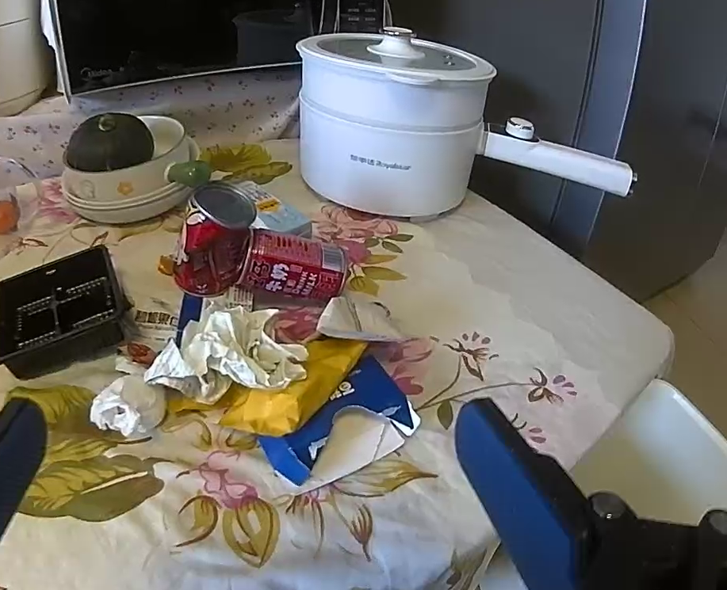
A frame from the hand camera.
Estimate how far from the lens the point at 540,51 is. 23.7 in.
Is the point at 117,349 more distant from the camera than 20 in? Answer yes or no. No.
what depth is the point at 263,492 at 11.3 in.
